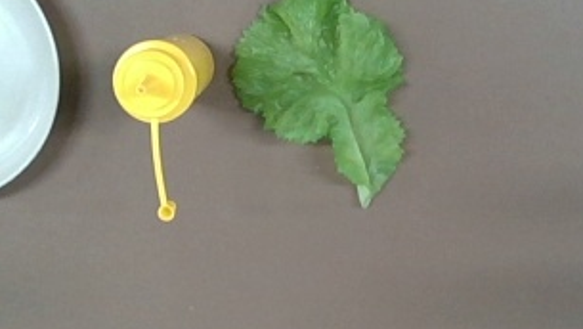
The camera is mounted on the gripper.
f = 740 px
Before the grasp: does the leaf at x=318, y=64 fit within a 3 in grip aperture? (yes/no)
no
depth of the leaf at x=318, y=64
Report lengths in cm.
The depth is 54.6 cm.
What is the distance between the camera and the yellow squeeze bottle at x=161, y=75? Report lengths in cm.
41.0 cm, roughly.
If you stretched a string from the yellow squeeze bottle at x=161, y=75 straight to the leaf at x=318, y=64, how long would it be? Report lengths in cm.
About 16.4 cm.
